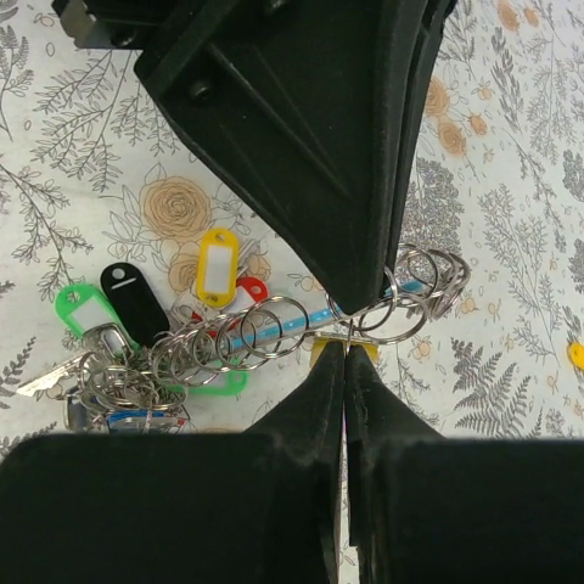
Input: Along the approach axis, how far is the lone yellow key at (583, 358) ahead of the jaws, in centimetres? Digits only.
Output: 15.2
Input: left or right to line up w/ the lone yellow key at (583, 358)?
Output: right
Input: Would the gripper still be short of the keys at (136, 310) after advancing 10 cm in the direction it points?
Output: No
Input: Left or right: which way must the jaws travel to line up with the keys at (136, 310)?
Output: left
